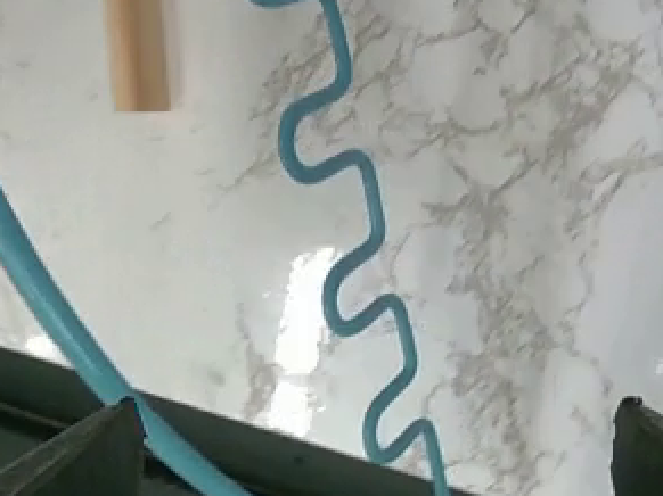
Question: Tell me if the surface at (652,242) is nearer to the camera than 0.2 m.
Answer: No.

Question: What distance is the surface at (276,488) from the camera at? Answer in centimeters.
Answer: 39.8 cm.

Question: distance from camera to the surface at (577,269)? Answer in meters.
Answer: 0.337 m.

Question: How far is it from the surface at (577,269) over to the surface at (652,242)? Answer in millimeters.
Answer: 30 mm.

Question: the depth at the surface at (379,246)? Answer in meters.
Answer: 0.364 m.

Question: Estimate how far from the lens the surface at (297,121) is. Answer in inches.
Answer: 14.5 in.

